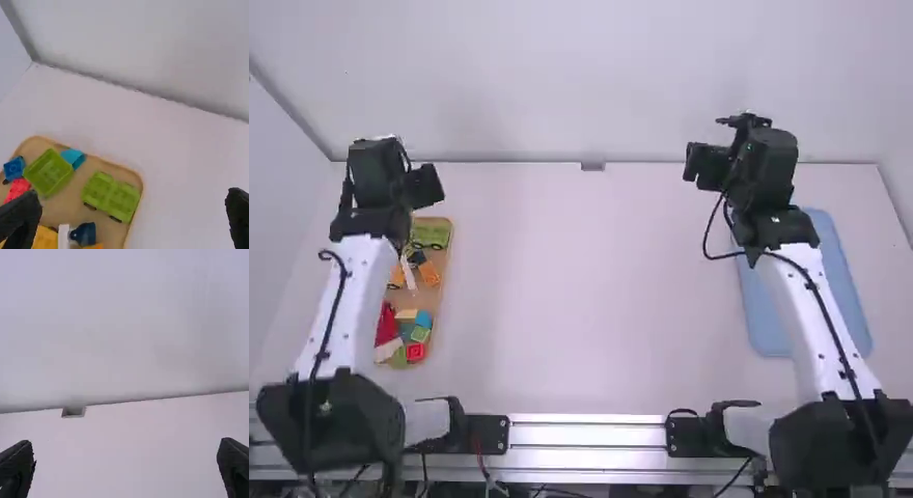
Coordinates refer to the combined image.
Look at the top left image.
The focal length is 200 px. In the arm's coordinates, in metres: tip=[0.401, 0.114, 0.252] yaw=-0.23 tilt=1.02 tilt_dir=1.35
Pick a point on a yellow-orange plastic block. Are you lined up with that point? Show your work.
Yellow-orange plastic block: pixel (45, 238)
Where the gripper would land if lowered straight down: (136, 239)
Error right in the image ≈ -0.142 m
Error up in the image ≈ 0.000 m
Image right, in the arm's axes = (cos(yaw), sin(yaw)) = (cos(-0.23), sin(-0.23)) = (0.974, -0.228)
Image up, in the arm's axes = (-sin(yaw), cos(yaw)) = (0.228, 0.974)
Move = error right · image right + error up · image up = -0.142 · (0.974, -0.228) + 0.000 · (0.228, 0.974) = (-0.138, 0.032) m
New position = tip + move = (0.401, 0.114) + (-0.138, 0.032) = (0.263, 0.146) m
Length of the move = √((-0.138)² + 0.032²) = 0.142 m
Lined up (within 0.02 m)? 0.142 ≥ 0.02, so no
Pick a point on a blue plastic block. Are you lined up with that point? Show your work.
Blue plastic block: pixel (14, 168)
Where the gripper would land if lowered straight down: (136, 239)
Error right in the image ≈ -0.226 m
Error up in the image ≈ 0.114 m
Image right, in the arm's axes = (cos(yaw), sin(yaw)) = (cos(-0.23), sin(-0.23)) = (0.974, -0.228)
Image up, in the arm's axes = (-sin(yaw), cos(yaw)) = (0.228, 0.974)
Move = error right · image right + error up · image up = -0.226 · (0.974, -0.228) + 0.114 · (0.228, 0.974) = (-0.194, 0.163) m
New position = tip + move = (0.401, 0.114) + (-0.194, 0.163) = (0.207, 0.277) m
Length of the move = √((-0.194)² + 0.163²) = 0.253 m
Lined up (within 0.02 m)? 0.253 ≥ 0.02, so no
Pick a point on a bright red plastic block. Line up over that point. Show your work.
Bright red plastic block: pixel (17, 189)
Where the gripper would land if lowered straight down: (136, 239)
Error right in the image ≈ -0.215 m
Error up in the image ≈ 0.078 m
Image right, in the arm's axes = (cos(yaw), sin(yaw)) = (cos(-0.23), sin(-0.23)) = (0.974, -0.228)
Image up, in the arm's axes = (-sin(yaw), cos(yaw)) = (0.228, 0.974)
Move = error right · image right + error up · image up = -0.215 · (0.974, -0.228) + 0.078 · (0.228, 0.974) = (-0.192, 0.125) m
New position = tip + move = (0.401, 0.114) + (-0.192, 0.125) = (0.209, 0.239) m
Length of the move = √((-0.192)² + 0.125²) = 0.229 m
Already lined up (within 0.02 m)? 0.229 ≥ 0.02, so no
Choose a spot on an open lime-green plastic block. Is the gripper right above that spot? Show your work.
Open lime-green plastic block: pixel (48, 172)
Where the gripper would land if lowered straight down: (136, 239)
Error right in the image ≈ -0.157 m
Error up in the image ≈ 0.103 m
Image right, in the arm's axes = (cos(yaw), sin(yaw)) = (cos(-0.23), sin(-0.23)) = (0.974, -0.228)
Image up, in the arm's axes = (-sin(yaw), cos(yaw)) = (0.228, 0.974)
Move = error right · image right + error up · image up = -0.157 · (0.974, -0.228) + 0.103 · (0.228, 0.974) = (-0.129, 0.136) m
New position = tip + move = (0.401, 0.114) + (-0.129, 0.136) = (0.272, 0.250) m
Length of the move = √((-0.129)² + 0.136²) = 0.187 m
Lined up (within 0.02 m)? 0.187 ≥ 0.02, so no
